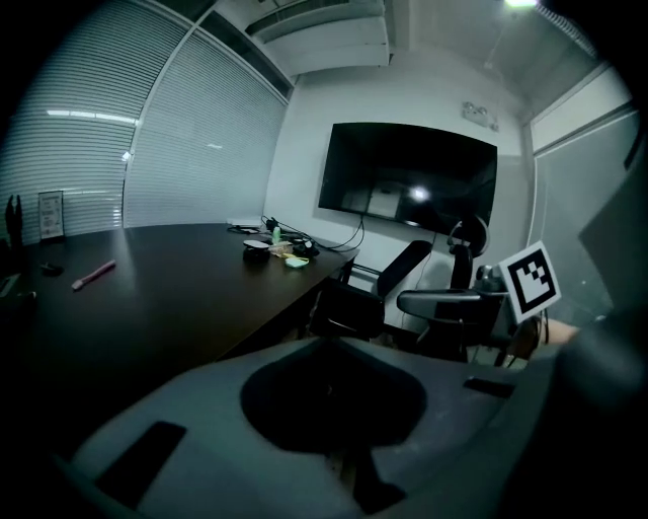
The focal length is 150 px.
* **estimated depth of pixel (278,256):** 65.7 cm
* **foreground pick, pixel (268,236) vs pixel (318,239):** pixel (268,236)
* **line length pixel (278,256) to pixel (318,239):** 68.3 cm
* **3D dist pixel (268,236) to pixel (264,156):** 100.6 cm
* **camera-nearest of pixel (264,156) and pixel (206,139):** pixel (206,139)
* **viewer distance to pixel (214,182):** 100.0 cm
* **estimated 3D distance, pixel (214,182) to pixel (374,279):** 156.4 cm
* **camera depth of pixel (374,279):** 127.0 cm
